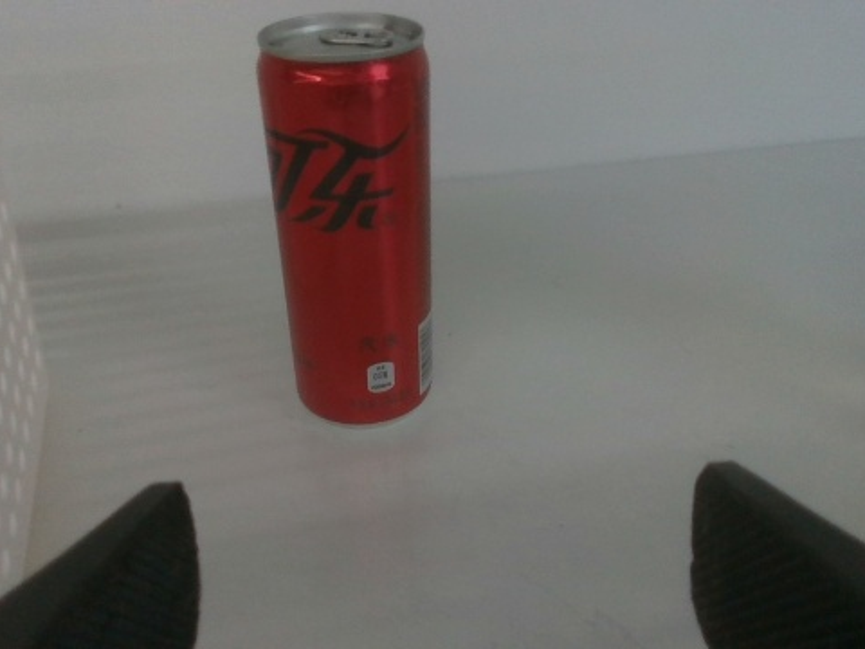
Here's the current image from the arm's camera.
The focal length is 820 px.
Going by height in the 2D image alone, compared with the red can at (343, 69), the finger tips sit lower.
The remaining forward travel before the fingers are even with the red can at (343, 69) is 15.3 cm.
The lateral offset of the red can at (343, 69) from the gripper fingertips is 2.7 cm left.
